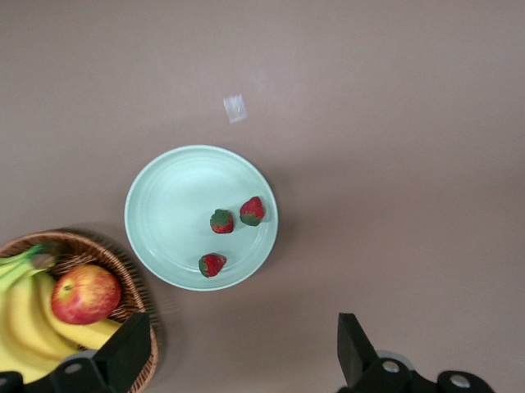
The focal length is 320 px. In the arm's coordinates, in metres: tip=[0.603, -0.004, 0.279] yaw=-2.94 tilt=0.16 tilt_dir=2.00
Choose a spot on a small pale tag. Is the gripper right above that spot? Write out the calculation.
Small pale tag: at (236, 108)
Spot straight below the gripper: (249, 200)
Error right in the picture ≈ -0.013 m
Error up in the picture ≈ 0.117 m
Picture right, in the arm's axes = (cos(yaw), sin(yaw)) = (cos(-2.94), sin(-2.94)) = (-0.980, -0.200)
Picture up, in the arm's axes = (-sin(yaw), cos(yaw)) = (0.200, -0.980)
Move = error right × picture right + error up × picture up = -0.013 × (-0.980, -0.200) + 0.117 × (0.200, -0.980) = (0.036, -0.112) m
Target = tip + move = (0.603, -0.004) + (0.036, -0.112) = (0.639, -0.116) m
Distance to move = √(0.036² + (-0.112)²) = 0.118 m
Lined up (within 0.02 m)? 0.118 ≥ 0.02, so no
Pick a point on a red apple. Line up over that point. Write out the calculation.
Red apple: at (84, 295)
Spot straight below the gripper: (249, 200)
Error right in the picture ≈ -0.201 m
Error up in the picture ≈ -0.098 m
Picture right, in the arm's axes = (cos(yaw), sin(yaw)) = (cos(-2.94), sin(-2.94)) = (-0.980, -0.200)
Picture up, in the arm's axes = (-sin(yaw), cos(yaw)) = (0.200, -0.980)
Move = error right × picture right + error up × picture up = -0.201 × (-0.980, -0.200) + (-0.098) × (0.200, -0.980) = (0.177, 0.136) m
Target = tip + move = (0.603, -0.004) + (0.177, 0.136) = (0.780, 0.132) m
Distance to move = √(0.177² + 0.136²) = 0.223 m
Lined up already (within 0.02 m)? 0.223 ≥ 0.02, so no
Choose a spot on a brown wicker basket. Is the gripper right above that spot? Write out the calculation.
Brown wicker basket: at (98, 249)
Spot straight below the gripper: (249, 200)
Error right in the picture ≈ -0.195 m
Error up in the picture ≈ -0.055 m
Picture right, in the arm's axes = (cos(yaw), sin(yaw)) = (cos(-2.94), sin(-2.94)) = (-0.980, -0.200)
Picture up, in the arm's axes = (-sin(yaw), cos(yaw)) = (0.200, -0.980)
Move = error right × picture right + error up × picture up = -0.195 × (-0.980, -0.200) + (-0.055) × (0.200, -0.980) = (0.180, 0.093) m
Target = tip + move = (0.603, -0.004) + (0.180, 0.093) = (0.783, 0.089) m
Distance to move = √(0.180² + 0.093²) = 0.203 m
Lined up (within 0.02 m)? 0.203 ≥ 0.02, so no
